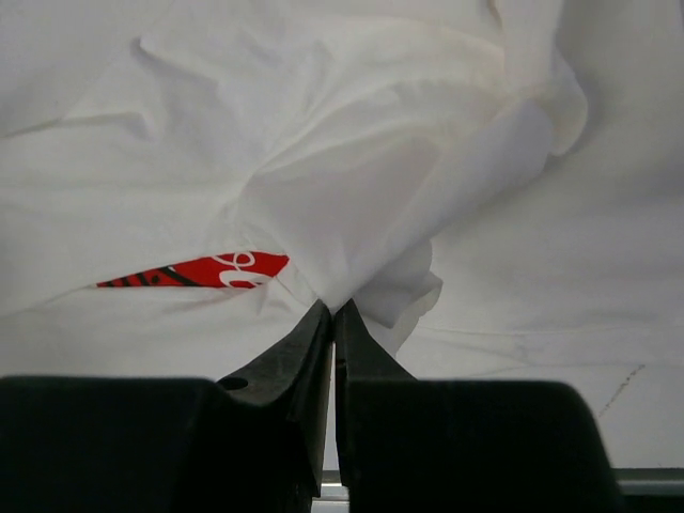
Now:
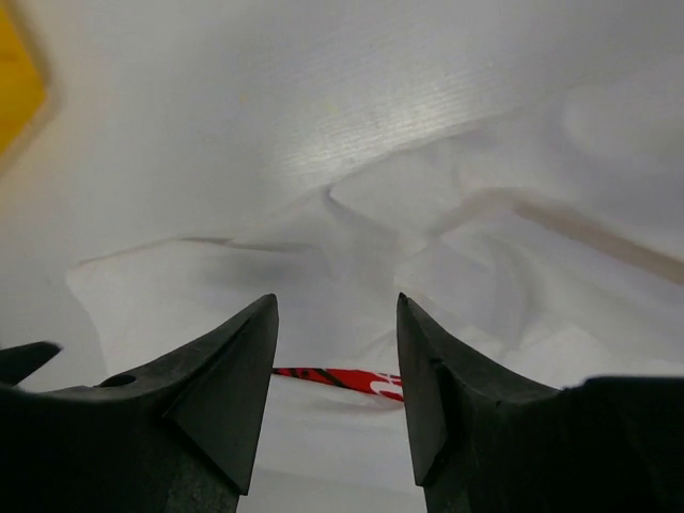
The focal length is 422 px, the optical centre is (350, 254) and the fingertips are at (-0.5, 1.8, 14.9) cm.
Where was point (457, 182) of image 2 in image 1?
[262, 11]
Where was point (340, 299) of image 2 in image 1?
[169, 174]
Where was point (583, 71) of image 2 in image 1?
out of view
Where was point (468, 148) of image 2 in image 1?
out of view
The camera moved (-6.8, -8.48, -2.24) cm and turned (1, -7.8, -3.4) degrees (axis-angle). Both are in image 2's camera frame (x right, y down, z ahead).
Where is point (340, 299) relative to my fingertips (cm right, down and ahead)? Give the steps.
Match in image 1: (169, 174)
Lens distortion: small
With the camera's turn undone = (169, 174) rotated by (-1, 7.8, 3.4) degrees = (239, 177)
Disparity in y = 177 - 299 = -122 px
Pixels from centre = 177 - 254 = -77 px
Depth = (focal length * move down - pixels from centre * move ahead) / disparity = (422 * (-8.48) - (-77) * (-2.24)) / (-122) = (-3578.56 - 172.48) / (-122) = -3751.04 / (-122) = 30.7 cm
Right of the camera = (x - centre x) * depth / focal length = (340 - 350) * 30.7 / 422 = -0.7 cm
Down from the camera = (y - centre y) * depth / focal length = (299 - 254) * 30.7 / 422 = 3.3 cm
From the fingertips = (right, down, depth) - fingertips = (-0.7, 3.3, 30.7) - (-0.5, 1.8, 14.9) = (-0.2, 1.5, 15.8) cm
If I closed now, would that point be between the fingertips? no
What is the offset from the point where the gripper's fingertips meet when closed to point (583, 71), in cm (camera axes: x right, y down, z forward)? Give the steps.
Match in image 1: out of view, so can't triangulate
Depth by eye ≈ 20.8 cm
Right of the camera ≈ 11.6 cm
Down from the camera ≈ -9.2 cm
From the fingertips = (right, down, depth) - fingertips = (11.6, -9.2, 20.8) - (-0.5, 1.8, 14.9) = (12.1, -11.0, 5.9) cm
If I closed now, would that point be between the fingertips? no
